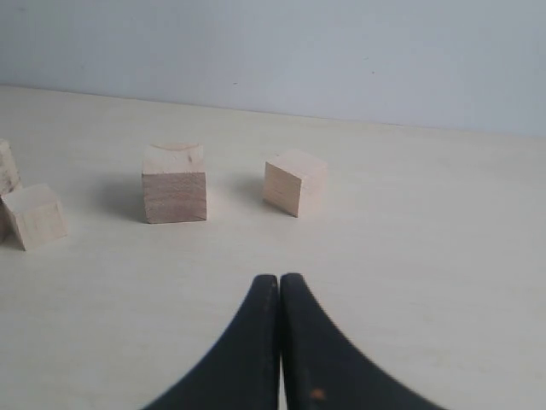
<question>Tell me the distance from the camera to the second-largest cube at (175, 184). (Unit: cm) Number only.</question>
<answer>40.6</answer>
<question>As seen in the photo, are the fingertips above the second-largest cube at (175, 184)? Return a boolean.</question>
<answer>false</answer>
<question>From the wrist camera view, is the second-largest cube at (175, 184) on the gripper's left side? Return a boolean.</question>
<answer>true</answer>
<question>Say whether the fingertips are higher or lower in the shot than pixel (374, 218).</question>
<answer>lower</answer>
